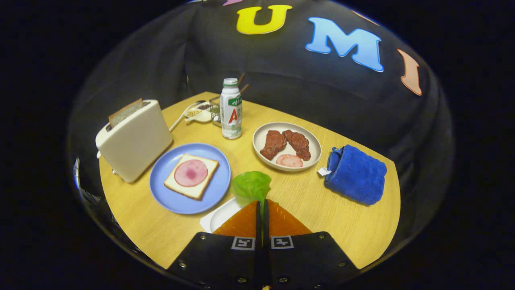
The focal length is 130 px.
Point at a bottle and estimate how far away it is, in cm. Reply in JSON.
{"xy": [231, 108], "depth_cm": 32.5}
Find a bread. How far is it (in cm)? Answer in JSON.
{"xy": [201, 183], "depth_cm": 24.7}
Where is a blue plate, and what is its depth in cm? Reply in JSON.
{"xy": [165, 193], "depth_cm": 21.9}
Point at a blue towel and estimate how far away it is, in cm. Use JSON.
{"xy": [356, 174], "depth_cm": 26.3}
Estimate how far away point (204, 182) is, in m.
0.251
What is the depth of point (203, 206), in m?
0.221
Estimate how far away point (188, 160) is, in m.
0.289
